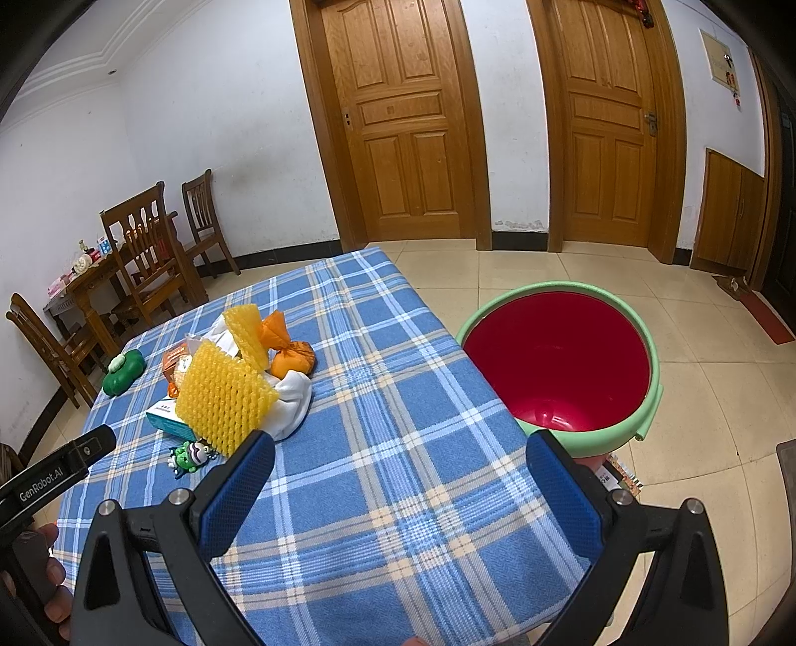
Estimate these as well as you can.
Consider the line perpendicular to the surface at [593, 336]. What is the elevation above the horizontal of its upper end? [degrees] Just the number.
1

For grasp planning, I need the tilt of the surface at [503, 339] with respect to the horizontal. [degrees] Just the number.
87

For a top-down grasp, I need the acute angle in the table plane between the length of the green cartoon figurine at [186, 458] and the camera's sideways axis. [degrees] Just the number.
27

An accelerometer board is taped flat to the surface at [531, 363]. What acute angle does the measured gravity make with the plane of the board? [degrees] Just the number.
3

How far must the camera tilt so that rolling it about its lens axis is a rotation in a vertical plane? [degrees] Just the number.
34

